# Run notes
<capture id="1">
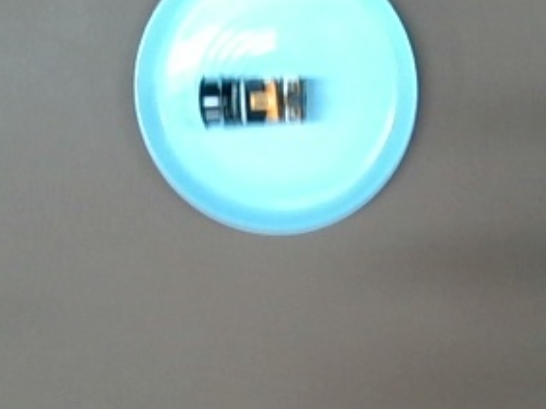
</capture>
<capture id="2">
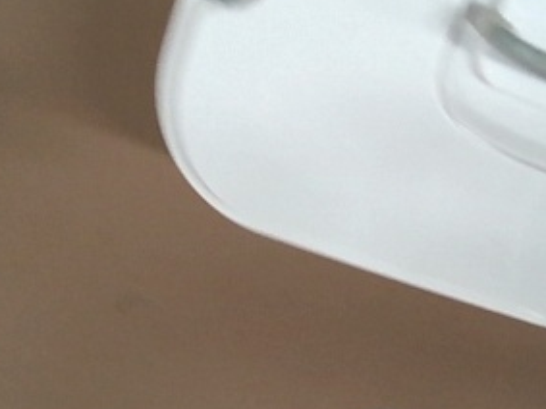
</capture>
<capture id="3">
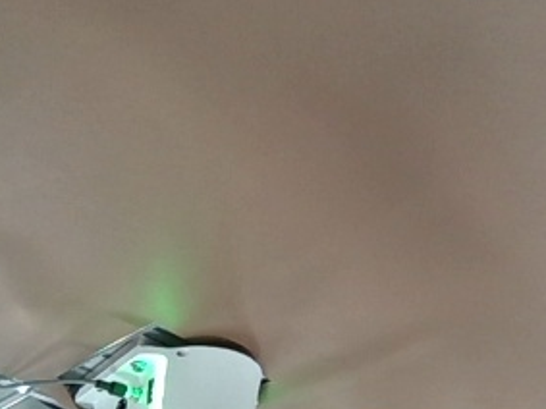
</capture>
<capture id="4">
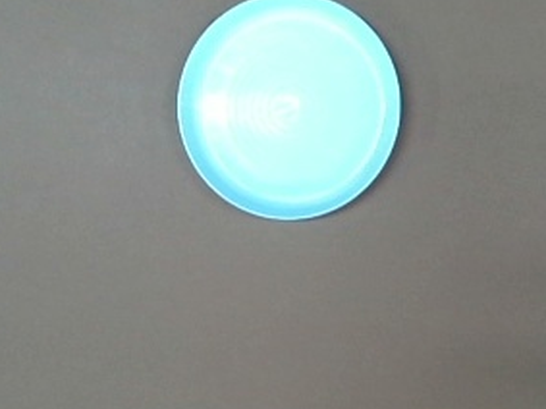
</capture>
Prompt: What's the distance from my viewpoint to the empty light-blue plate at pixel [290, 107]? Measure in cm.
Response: 63.4 cm

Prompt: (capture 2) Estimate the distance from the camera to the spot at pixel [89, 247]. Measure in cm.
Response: 49.0 cm

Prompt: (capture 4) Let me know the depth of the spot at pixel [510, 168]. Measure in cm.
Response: 61.4 cm

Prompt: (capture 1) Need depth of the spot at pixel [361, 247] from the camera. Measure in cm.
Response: 52.3 cm

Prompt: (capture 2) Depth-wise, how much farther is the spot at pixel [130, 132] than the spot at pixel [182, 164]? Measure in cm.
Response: 14.8 cm

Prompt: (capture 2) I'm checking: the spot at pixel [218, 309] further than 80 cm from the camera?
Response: no

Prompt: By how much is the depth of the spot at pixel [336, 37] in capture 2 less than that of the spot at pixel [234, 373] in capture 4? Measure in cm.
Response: 36.7 cm

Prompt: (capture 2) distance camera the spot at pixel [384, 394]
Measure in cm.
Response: 53.6 cm

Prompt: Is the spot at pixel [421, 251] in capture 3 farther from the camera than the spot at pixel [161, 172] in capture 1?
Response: yes

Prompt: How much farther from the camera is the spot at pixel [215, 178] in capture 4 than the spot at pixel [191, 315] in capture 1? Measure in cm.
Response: 9.8 cm

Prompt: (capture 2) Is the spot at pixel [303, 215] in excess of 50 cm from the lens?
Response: no

